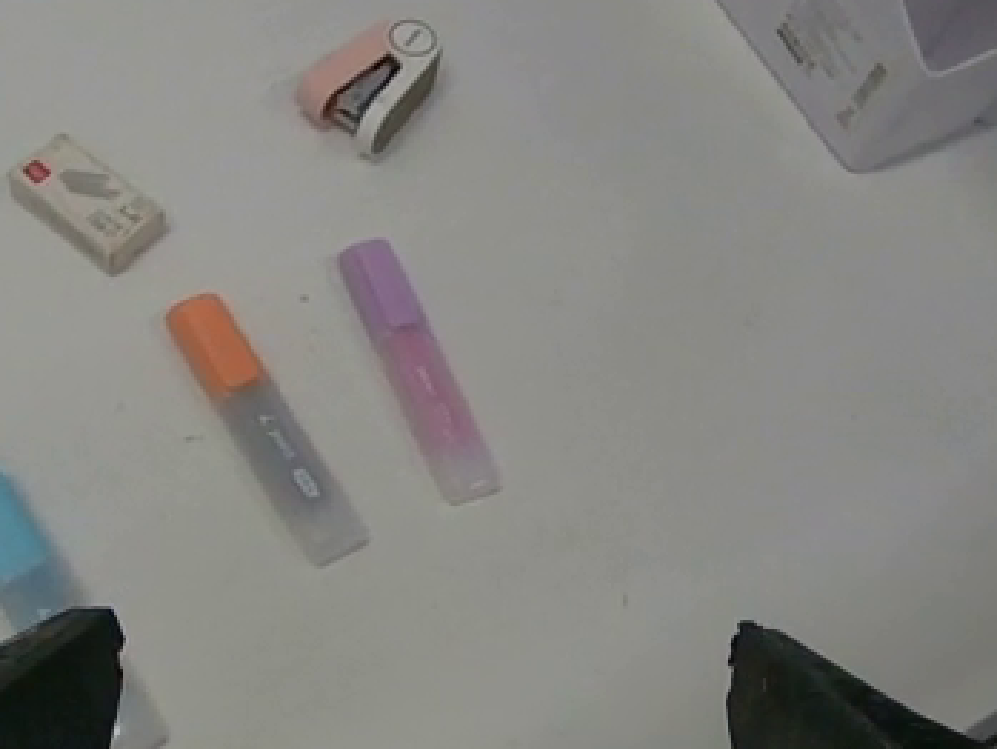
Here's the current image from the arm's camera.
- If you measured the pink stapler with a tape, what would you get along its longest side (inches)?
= 2.3
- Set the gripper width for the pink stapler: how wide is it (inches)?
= 1.6
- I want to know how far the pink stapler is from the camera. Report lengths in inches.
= 19.2
